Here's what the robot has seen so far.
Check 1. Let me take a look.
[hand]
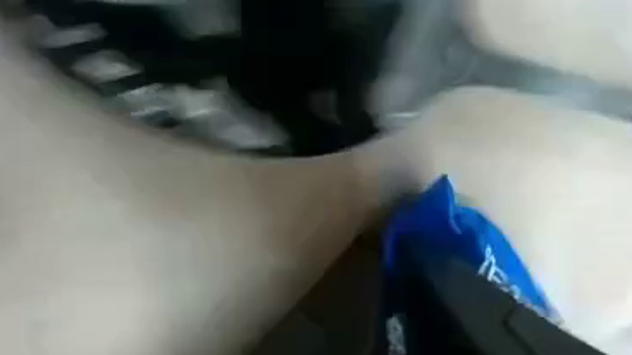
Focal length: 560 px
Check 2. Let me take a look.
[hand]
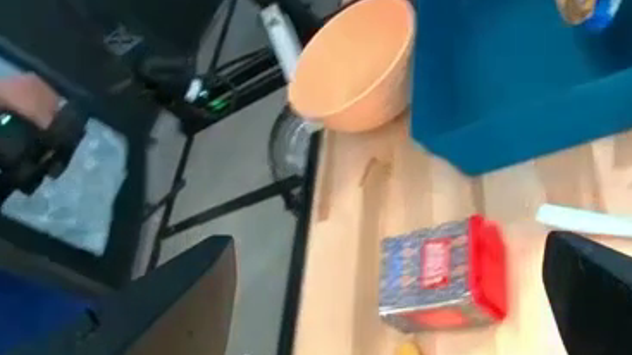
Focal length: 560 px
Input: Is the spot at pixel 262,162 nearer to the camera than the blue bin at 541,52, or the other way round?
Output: The blue bin at 541,52 is closer.
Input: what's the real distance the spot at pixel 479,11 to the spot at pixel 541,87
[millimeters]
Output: I'd say 145mm.
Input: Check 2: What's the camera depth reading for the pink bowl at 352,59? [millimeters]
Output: It's about 591mm away.
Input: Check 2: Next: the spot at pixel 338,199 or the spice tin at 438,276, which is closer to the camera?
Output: It looks like the spice tin at 438,276 is nearer.
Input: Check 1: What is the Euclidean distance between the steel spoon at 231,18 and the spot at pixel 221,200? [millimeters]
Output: roughly 35mm
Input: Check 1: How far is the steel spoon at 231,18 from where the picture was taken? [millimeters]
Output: I'd estimate 73mm.
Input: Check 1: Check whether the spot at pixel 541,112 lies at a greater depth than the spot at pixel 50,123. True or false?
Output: True.
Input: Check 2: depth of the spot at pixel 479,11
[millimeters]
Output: Its depth is about 567mm.
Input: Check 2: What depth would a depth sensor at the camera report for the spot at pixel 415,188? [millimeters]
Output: Roughly 496mm from the viewpoint.
